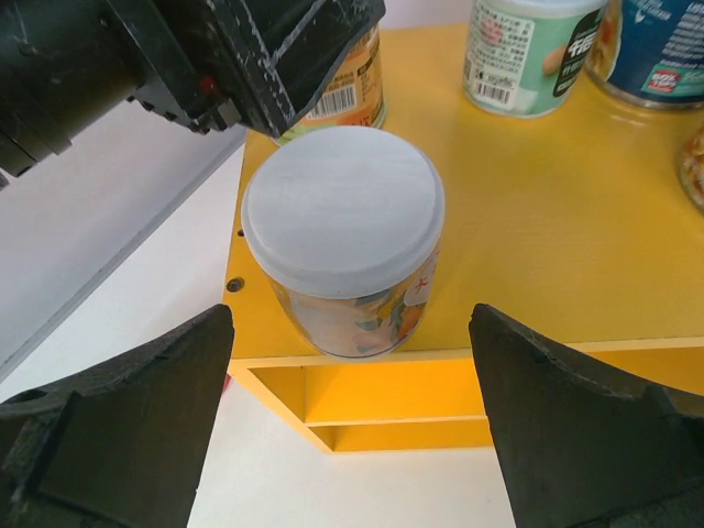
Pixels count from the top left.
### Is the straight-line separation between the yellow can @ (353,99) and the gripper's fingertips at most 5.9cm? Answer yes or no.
no

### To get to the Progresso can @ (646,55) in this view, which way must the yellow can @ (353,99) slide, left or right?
right

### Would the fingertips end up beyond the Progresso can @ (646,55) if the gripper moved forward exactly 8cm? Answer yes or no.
no

